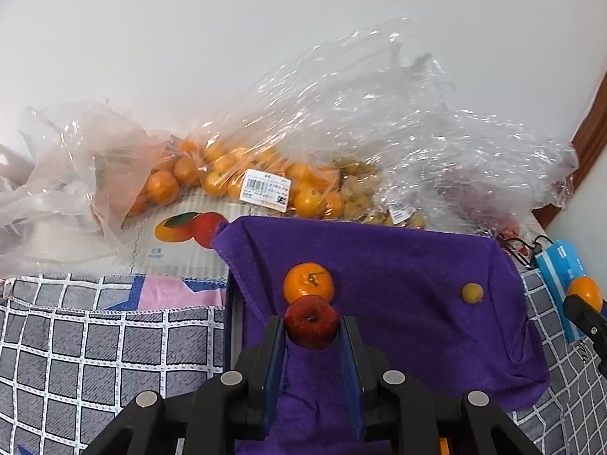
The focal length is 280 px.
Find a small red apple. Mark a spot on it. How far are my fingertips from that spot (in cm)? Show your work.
Where the fingertips would meet: pixel (310, 326), depth ≈ 13.1 cm
Small red apple: pixel (311, 320), depth ≈ 11.5 cm
Forward = object depth − fingertip depth = 11.5 − 13.1 = -1.6 cm
Right of the fingertips ≈ 0.1 cm
Down from the fingertips ≈ -0.7 cm
Distance = √(forward² + right² + down²) = √((-1.6)² + 0.1² + (-0.7)²) = 1.7 cm
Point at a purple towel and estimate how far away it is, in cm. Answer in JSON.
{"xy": [400, 281], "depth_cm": 28.8}
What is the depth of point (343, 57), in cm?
21.6
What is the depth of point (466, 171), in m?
0.276
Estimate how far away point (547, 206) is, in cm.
49.7
